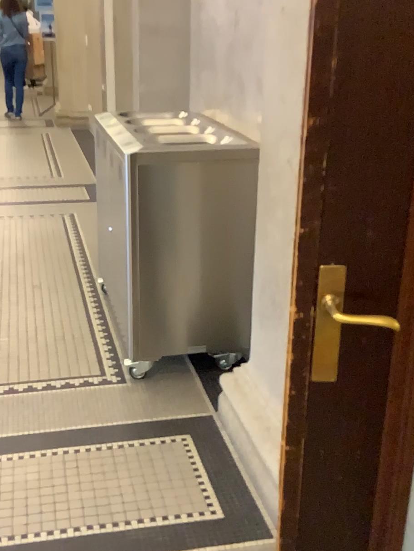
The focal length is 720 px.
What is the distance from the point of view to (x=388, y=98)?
4.01ft

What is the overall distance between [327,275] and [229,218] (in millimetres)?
1634

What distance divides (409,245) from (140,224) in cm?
166

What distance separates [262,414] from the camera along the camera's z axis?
237 centimetres

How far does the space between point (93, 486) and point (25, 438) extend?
39 centimetres

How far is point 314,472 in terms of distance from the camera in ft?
4.83

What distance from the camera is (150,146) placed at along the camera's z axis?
2.83m

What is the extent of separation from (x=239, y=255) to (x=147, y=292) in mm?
406

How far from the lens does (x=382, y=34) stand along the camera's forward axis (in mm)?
1186

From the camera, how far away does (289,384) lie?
4.59 feet

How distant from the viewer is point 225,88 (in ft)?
10.9

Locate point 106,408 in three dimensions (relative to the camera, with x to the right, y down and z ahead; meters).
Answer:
(-0.41, 0.54, 2.91)

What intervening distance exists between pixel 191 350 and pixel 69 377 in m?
0.55

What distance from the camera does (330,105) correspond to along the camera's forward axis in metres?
1.21

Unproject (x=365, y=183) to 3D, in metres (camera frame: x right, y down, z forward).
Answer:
(0.27, -0.16, 1.27)

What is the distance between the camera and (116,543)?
2173 millimetres

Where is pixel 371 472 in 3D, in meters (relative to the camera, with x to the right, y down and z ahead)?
(0.33, 0.40, 1.48)

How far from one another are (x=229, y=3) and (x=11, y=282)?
202 centimetres
